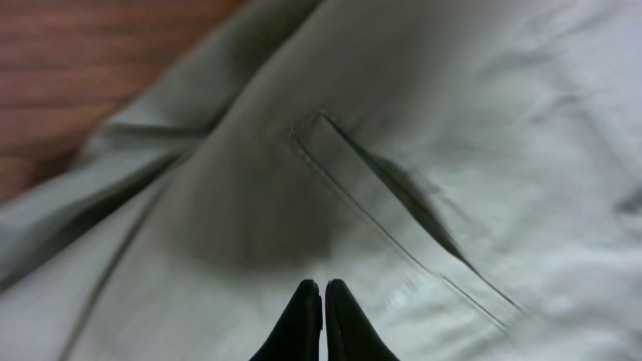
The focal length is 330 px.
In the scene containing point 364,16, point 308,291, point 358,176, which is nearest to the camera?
point 308,291

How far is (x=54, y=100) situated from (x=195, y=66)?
60 mm

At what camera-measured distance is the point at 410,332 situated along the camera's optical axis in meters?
0.160

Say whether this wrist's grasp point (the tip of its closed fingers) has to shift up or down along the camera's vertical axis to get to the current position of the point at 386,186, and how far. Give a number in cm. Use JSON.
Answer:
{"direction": "up", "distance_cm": 3.2}

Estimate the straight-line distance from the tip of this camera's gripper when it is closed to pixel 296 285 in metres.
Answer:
0.058

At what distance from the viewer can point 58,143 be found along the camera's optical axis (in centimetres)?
13.3

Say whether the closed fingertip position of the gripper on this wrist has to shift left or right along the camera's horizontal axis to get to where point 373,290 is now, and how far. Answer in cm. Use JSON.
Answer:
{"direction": "right", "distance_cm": 2.4}

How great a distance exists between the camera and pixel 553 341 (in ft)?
0.546

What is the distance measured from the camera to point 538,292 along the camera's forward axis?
0.158m

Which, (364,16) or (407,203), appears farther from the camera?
(407,203)

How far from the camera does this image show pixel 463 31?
125mm

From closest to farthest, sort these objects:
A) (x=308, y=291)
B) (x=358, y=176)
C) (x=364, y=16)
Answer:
(x=308, y=291)
(x=364, y=16)
(x=358, y=176)

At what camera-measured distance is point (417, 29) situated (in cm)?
12.2

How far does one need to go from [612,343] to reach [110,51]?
0.267 metres

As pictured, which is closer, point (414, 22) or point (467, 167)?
point (414, 22)

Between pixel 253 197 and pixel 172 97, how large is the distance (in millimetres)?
49

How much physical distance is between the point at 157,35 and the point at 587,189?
0.642 feet

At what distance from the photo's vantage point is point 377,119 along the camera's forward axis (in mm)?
134

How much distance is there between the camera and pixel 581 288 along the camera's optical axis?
0.519 ft

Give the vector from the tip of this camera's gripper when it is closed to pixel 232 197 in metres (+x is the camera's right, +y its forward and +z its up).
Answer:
(-0.036, 0.038, 0.027)

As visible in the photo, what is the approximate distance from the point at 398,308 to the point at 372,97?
0.099 m

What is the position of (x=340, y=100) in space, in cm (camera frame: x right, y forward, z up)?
(0.7, 12.8, 3.2)

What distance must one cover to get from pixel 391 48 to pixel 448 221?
0.260 ft

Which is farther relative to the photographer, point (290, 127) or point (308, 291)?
point (290, 127)

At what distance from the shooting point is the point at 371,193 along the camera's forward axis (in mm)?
142

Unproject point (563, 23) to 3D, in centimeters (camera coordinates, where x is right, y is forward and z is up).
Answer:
(9.5, 12.7, 6.2)

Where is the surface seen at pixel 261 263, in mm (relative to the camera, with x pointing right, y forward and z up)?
(-28, 144, -36)
